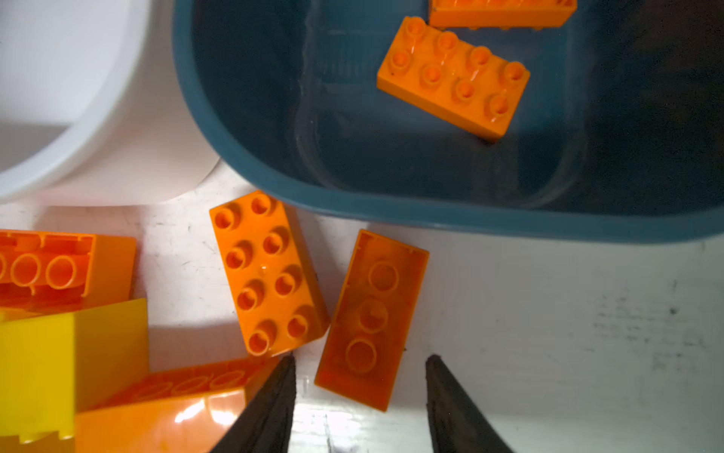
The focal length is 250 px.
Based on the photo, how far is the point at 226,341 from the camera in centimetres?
12.2

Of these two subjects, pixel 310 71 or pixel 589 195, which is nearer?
pixel 589 195

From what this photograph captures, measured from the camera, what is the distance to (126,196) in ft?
0.334

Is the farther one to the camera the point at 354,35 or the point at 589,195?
the point at 354,35

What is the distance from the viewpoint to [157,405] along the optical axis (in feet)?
0.296

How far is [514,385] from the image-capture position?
114 millimetres

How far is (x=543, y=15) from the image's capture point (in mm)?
118

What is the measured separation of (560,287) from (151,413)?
17.3cm

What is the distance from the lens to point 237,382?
0.094m

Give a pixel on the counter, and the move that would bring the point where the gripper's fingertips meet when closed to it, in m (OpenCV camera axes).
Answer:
(548, 313), offset (0.086, -0.012, 0.021)

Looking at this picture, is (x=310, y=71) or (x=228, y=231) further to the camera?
(x=310, y=71)

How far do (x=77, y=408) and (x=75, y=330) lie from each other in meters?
0.026

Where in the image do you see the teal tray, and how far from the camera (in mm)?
(391,219), 58 mm

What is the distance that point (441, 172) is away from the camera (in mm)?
122

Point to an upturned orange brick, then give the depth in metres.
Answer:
(372,318), 0.106 metres

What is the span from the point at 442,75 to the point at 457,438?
124mm

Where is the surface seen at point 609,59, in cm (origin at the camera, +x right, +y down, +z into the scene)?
(11.0, -6.8, 11.1)

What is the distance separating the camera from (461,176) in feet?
0.397

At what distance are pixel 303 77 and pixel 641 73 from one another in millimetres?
141

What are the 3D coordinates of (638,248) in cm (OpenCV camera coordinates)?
(12.9, 1.1, 11.8)
